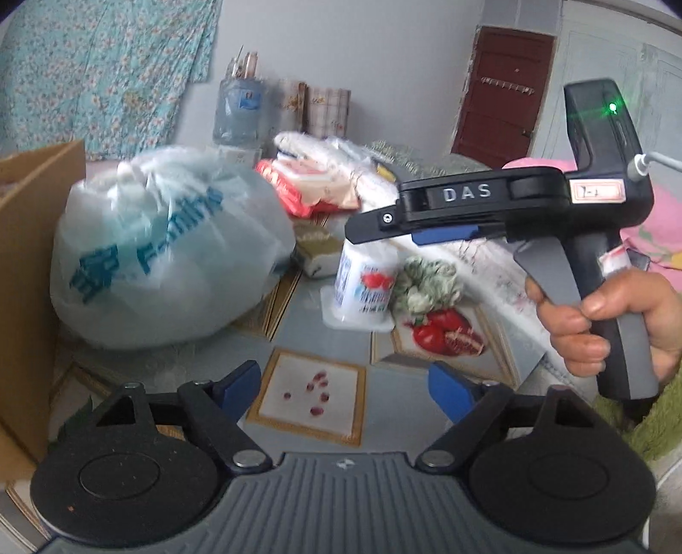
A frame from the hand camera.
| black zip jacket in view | No. |
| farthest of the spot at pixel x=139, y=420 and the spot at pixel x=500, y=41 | The spot at pixel x=500, y=41. |
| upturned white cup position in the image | x=363, y=285 |
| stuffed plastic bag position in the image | x=161, y=251 |
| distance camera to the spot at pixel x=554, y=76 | 1.640 metres. |
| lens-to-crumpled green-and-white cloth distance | 0.285 metres. |
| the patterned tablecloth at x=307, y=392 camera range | 0.195 metres. |
